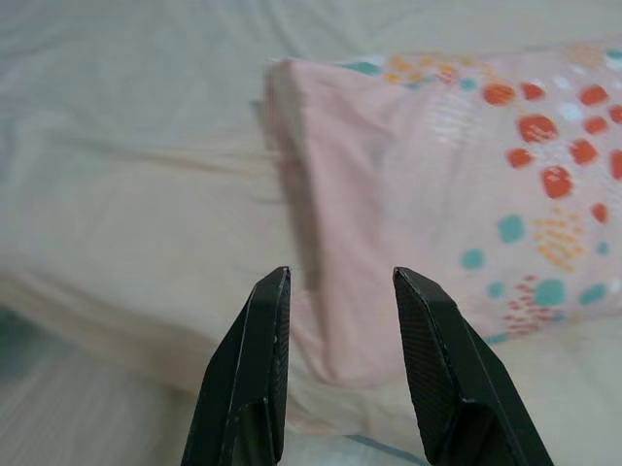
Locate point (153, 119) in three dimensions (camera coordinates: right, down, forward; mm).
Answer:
(-221, -152, 550)

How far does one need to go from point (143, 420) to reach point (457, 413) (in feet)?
2.896

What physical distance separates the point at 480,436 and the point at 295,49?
67.6 centimetres

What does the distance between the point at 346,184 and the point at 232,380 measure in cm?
33.3

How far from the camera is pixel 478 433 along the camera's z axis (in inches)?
2.73

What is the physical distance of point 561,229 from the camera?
38.5 cm

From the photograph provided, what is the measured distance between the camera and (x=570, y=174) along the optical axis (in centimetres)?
40.1

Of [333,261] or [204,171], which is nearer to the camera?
[333,261]

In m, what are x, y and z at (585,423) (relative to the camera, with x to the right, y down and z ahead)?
(0.278, 0.198, 0.395)

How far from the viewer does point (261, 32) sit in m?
0.666

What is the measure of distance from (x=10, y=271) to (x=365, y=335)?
39.0 centimetres

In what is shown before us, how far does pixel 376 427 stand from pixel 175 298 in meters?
0.252

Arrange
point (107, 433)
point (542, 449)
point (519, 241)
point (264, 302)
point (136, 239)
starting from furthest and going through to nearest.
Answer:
point (107, 433)
point (136, 239)
point (519, 241)
point (264, 302)
point (542, 449)

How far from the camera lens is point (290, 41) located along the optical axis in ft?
2.171

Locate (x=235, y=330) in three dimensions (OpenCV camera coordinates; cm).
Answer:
(-1.6, 2.2, 8.3)

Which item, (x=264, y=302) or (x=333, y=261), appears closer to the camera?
(x=264, y=302)

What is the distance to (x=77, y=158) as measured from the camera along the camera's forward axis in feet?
1.663

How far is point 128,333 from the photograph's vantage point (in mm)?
435

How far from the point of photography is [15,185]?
478 millimetres

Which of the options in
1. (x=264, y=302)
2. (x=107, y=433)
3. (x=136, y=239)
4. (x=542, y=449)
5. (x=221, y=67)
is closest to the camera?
(x=542, y=449)

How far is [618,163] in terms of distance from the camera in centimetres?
41.3

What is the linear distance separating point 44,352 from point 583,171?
100.2cm
